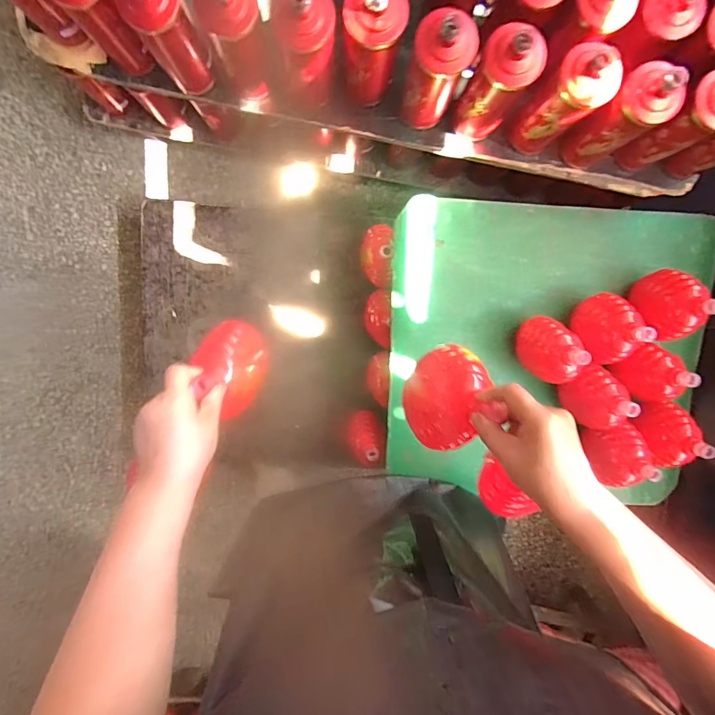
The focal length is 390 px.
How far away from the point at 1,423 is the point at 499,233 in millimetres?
1399

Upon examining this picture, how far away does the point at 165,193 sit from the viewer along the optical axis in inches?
40.42

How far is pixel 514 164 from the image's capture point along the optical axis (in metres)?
0.74

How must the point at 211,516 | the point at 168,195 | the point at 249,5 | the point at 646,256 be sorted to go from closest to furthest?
the point at 249,5, the point at 646,256, the point at 168,195, the point at 211,516

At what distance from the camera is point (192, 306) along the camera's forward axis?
96.0 cm

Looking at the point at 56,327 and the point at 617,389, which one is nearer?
the point at 617,389

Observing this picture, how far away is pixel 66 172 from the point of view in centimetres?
101.5

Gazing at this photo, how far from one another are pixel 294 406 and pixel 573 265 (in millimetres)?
740

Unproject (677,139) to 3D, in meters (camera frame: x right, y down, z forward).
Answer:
(0.502, -0.343, 0.614)

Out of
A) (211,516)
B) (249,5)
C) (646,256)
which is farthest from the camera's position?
(211,516)

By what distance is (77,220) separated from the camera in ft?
3.40

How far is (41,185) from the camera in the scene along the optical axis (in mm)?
1016

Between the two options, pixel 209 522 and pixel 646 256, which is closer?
pixel 646 256

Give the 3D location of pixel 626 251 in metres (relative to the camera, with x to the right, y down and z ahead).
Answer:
(0.579, -0.228, 0.842)

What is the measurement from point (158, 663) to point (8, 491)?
3.922 feet

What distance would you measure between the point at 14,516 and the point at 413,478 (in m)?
1.19

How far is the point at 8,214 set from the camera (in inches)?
40.37

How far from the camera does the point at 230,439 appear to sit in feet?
3.51

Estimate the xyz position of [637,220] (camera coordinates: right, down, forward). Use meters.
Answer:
(0.583, -0.286, 0.814)

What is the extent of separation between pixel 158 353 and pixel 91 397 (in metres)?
0.32

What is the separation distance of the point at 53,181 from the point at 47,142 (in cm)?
10.0

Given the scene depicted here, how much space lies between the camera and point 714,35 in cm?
55.3

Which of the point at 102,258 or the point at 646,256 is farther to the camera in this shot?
the point at 102,258
